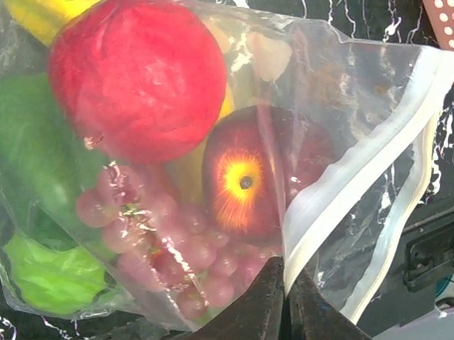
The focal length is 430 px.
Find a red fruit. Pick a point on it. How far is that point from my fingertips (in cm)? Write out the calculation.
Where the fingertips would meet: at (285, 268), depth ≈ 14.9 cm
Red fruit: at (136, 69), depth ≈ 17.8 cm
Forward = object depth − fingertip depth = 17.8 − 14.9 = 2.9 cm
Right of the fingertips ≈ -6.2 cm
Down from the fingertips ≈ -7.9 cm
Straight-line distance = √(forward² + right² + down²) = √(2.9² + (-6.2)² + (-7.9)²) = 10.5 cm
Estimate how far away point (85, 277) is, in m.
0.25
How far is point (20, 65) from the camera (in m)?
0.26
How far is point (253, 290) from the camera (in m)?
0.11
